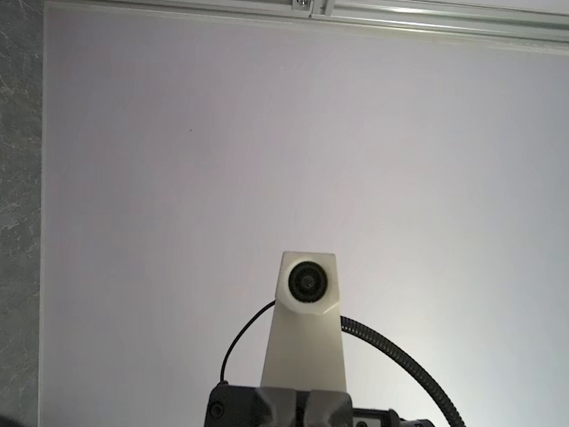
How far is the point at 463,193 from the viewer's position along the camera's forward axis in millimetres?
606

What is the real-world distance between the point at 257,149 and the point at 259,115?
5.0cm

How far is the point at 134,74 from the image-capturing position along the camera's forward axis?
57.6 cm

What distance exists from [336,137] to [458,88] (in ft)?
0.705

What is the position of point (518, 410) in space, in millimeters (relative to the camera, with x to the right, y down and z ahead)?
(424, 336, 622)

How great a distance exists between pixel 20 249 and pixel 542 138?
805 mm

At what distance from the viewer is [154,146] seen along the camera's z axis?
0.581m

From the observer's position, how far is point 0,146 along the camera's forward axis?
16.59 inches

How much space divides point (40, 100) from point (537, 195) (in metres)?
0.780

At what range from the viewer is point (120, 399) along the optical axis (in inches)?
23.21

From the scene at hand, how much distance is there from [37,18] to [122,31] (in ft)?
0.385

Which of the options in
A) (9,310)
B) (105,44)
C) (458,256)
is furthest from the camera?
(458,256)

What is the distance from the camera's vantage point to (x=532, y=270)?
0.615m

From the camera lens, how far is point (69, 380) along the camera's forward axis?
0.584 metres

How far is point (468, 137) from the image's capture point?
1.980 feet

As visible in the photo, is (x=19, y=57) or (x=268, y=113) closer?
(x=19, y=57)

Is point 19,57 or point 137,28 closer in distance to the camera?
point 19,57

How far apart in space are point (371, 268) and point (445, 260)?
5.03 inches

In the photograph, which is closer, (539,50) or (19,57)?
(19,57)

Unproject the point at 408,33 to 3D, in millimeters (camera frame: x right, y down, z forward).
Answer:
(199, -267, 591)

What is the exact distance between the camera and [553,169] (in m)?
0.610

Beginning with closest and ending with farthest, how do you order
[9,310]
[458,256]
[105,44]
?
[9,310] < [105,44] < [458,256]

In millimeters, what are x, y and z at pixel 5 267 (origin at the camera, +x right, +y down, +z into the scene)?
(-340, 62, 429)
